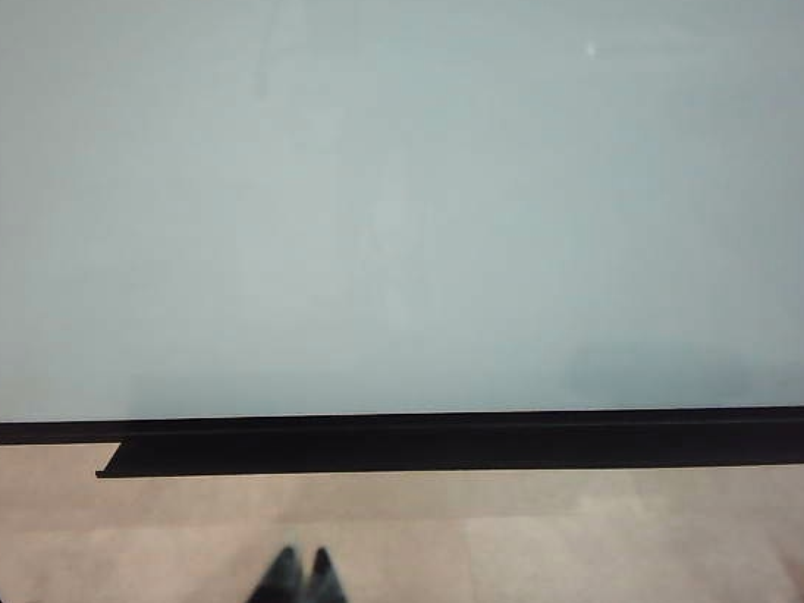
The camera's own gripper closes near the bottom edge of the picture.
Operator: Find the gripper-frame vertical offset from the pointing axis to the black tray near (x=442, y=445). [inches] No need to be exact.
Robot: In gripper coordinates, the vertical correction needed to align with the black tray near (x=442, y=445) is 8 inches down.
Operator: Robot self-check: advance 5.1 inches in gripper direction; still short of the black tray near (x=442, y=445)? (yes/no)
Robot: Yes
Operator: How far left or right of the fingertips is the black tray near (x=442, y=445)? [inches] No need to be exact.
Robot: The left/right displacement of the black tray near (x=442, y=445) relative to the tool tip is 2 inches to the right.
